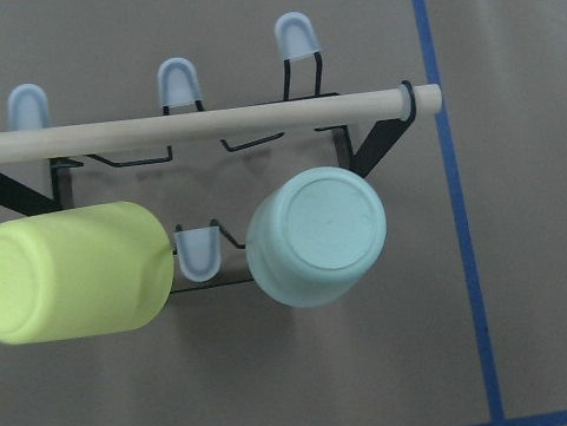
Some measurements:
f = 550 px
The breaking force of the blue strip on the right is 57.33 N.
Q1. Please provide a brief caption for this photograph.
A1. Two cups on a hooked rack

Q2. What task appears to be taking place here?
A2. The task appears to involve placing cups on a rack or removing them from it.

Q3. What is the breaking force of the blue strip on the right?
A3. The breaking force of the blue strip is 57.33 N.

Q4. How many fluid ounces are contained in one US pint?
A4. 16 US fluid ounces

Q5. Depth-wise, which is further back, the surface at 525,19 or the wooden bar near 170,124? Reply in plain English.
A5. The surface at 525,19 sits farther back.

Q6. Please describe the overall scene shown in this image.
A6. A dark-framed rack with a pale horizontal rod and several hooks tipped in light grey-blue is seen against a plain grey surface. A yellow-green cup is at the left and a light blue cup is near the centre, both with their bases facing the camera. Narrow blue lines run along the right side and the lower right corner.

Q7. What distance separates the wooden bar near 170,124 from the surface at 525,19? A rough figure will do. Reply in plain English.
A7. It comes to 349mm.

